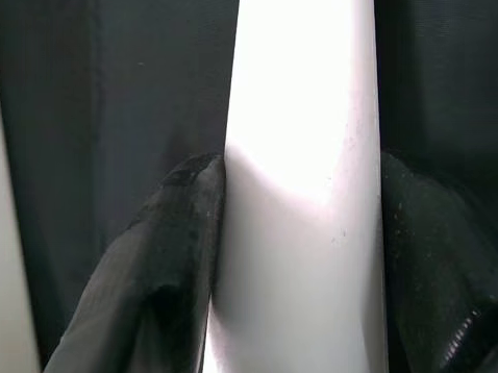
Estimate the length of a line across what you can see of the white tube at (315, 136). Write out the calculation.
Actual size ≈ 3.3 cm
Edges: (227, 136), (378, 136)
Apparent size = 378 − 227 = 151 px
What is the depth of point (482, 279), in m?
0.057
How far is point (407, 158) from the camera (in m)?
0.086
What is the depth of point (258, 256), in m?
0.081
